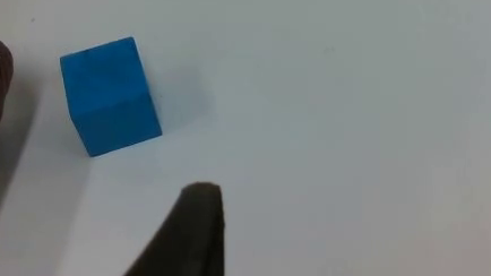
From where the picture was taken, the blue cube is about 41.7 centimetres away.
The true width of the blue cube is 4.9 centimetres.
